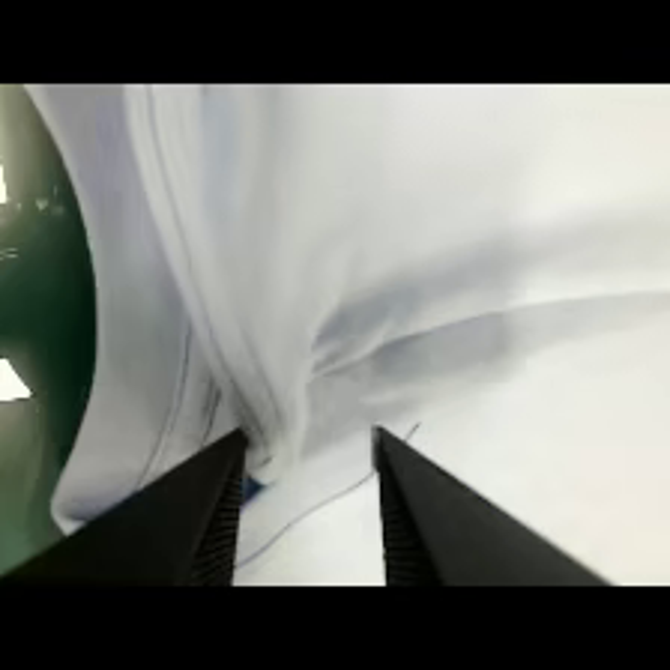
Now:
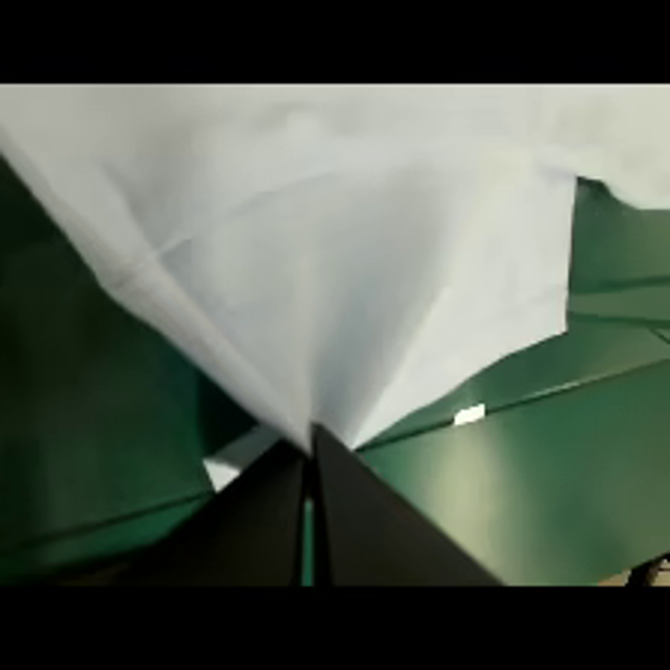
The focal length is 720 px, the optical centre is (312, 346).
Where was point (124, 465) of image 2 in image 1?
out of view
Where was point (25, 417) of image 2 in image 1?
out of view
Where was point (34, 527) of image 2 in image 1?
out of view
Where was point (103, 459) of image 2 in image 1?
out of view
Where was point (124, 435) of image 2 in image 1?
out of view
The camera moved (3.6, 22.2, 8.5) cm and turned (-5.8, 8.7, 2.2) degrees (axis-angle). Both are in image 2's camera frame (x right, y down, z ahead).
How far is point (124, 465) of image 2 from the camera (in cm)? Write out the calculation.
In image 1: out of view, so can't triangulate
Depth by eye: about 27.8 cm
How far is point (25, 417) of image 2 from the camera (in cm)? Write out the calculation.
In image 1: out of view, so can't triangulate
Depth by eye: about 25.5 cm
